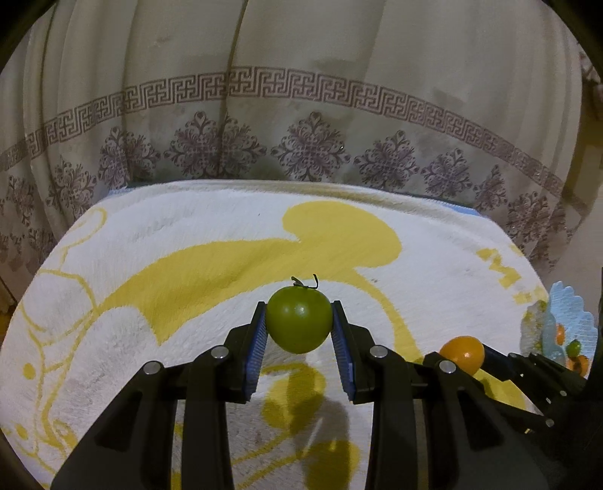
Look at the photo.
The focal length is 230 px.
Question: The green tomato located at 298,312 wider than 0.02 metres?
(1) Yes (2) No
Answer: 1

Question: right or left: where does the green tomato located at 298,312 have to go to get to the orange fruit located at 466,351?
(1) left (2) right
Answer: 2

